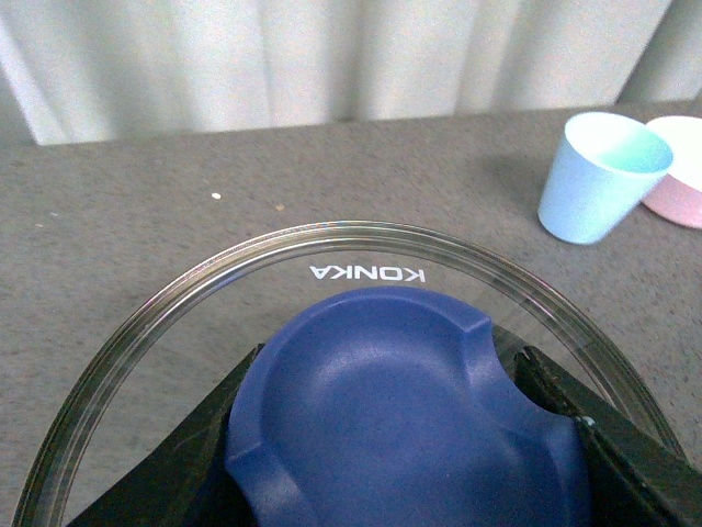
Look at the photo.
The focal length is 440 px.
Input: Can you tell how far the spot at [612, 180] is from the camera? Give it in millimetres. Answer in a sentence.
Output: The estimated depth of the spot at [612, 180] from the camera is 299mm.
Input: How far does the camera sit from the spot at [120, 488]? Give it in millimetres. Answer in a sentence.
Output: The camera sees the spot at [120, 488] at a depth of 60mm.
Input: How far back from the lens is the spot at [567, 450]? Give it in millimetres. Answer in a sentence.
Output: In this image, the depth of the spot at [567, 450] is roughly 70mm.
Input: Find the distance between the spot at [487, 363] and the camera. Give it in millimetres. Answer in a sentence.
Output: Looking through the camera, the spot at [487, 363] is about 81mm away.
